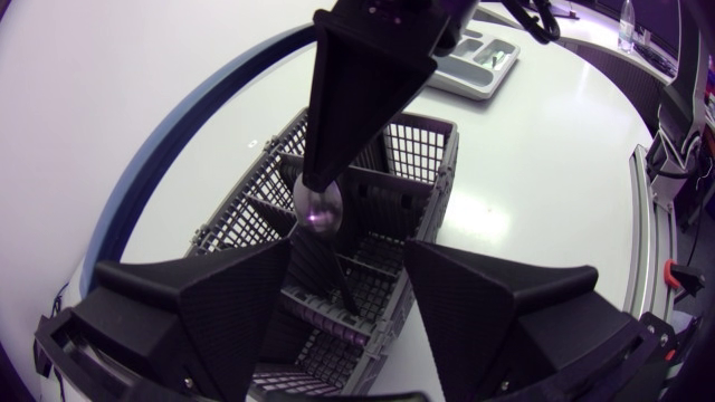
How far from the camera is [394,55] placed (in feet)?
0.24

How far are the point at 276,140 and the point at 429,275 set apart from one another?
0.594ft

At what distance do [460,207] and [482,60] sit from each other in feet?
1.21

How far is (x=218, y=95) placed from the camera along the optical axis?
0.264 ft

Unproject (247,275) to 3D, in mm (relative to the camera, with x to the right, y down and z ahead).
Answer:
(-29, 27, 67)

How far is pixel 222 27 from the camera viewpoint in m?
0.52

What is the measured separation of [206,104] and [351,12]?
60 mm

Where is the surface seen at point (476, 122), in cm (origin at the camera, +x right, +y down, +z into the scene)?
(19.7, -9.1, 34.2)

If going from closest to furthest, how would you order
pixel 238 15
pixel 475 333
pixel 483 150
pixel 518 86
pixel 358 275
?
pixel 475 333
pixel 358 275
pixel 483 150
pixel 518 86
pixel 238 15

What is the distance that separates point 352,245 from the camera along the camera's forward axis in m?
0.24

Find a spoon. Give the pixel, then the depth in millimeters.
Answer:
[321, 206], 131 millimeters

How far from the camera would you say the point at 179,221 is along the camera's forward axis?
0.36 m

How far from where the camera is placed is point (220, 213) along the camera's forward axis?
18.0cm

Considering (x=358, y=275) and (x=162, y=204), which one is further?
(x=162, y=204)

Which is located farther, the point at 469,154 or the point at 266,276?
the point at 469,154

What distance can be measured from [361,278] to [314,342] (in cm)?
7.7

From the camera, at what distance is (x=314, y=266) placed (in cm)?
17.9

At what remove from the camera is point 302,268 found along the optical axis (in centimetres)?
16.6
